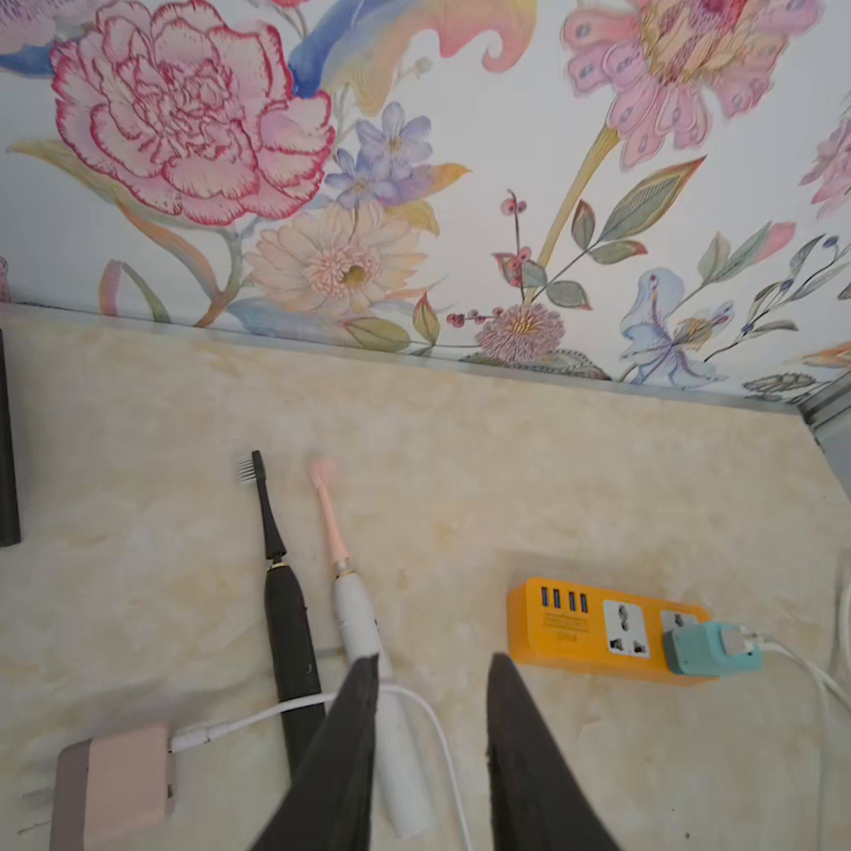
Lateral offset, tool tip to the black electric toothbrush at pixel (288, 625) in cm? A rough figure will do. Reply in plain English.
With respect to the gripper tips, the lateral displacement of the black electric toothbrush at pixel (288, 625) is 9 cm left.
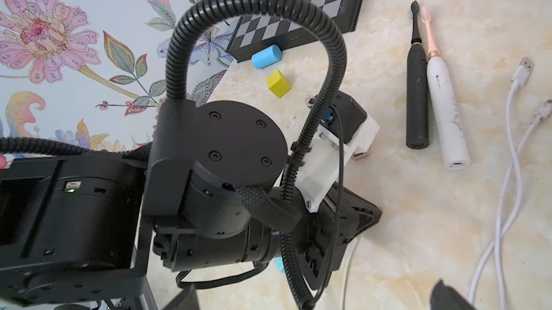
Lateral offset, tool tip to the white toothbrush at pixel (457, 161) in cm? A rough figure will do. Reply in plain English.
With respect to the gripper tips, the lateral displacement of the white toothbrush at pixel (457, 161) is 14 cm right.
